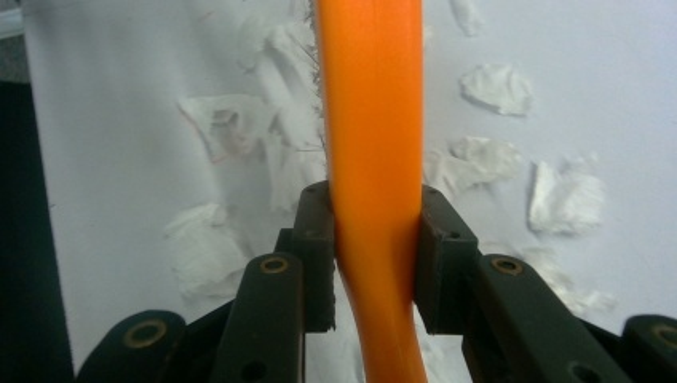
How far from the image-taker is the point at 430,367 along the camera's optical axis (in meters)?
0.176

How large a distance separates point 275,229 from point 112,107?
0.132 m

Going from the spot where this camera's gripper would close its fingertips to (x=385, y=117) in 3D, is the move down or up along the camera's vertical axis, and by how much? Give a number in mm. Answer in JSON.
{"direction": "up", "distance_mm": 23}

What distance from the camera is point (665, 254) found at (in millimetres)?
207

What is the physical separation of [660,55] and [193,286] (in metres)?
0.369

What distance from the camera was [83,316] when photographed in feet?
0.571

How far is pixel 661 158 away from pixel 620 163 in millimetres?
31

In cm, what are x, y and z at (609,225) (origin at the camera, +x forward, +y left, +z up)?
(21.1, -16.7, -2.1)

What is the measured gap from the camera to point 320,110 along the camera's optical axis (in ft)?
0.740

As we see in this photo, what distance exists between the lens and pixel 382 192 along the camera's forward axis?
0.082 meters

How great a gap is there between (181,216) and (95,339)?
0.072 meters

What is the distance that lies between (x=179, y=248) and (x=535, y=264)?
0.201 m

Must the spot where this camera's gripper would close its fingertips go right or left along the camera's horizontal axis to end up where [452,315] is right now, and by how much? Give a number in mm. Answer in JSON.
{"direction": "right", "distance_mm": 17}

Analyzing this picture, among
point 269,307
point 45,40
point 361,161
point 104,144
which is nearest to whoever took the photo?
point 269,307

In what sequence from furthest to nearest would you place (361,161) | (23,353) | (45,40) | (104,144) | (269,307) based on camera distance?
(45,40)
(104,144)
(23,353)
(361,161)
(269,307)

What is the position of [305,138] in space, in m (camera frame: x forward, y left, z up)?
(0.218, 0.020, 0.033)

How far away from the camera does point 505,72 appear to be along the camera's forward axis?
248 mm

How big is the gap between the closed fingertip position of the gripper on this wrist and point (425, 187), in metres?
0.020

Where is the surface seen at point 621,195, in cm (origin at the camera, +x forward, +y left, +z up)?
(22.0, -18.1, -0.3)

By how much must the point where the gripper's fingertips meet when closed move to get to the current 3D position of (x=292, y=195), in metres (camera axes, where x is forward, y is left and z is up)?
(0.091, 0.035, 0.004)

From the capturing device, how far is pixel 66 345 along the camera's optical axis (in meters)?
0.169

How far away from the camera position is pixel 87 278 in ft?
0.592

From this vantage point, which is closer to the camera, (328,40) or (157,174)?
(328,40)

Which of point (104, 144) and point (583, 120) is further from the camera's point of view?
point (583, 120)

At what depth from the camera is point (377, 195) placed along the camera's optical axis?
82 mm

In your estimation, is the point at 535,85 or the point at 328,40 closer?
the point at 328,40

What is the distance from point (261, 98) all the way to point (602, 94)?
0.242 meters
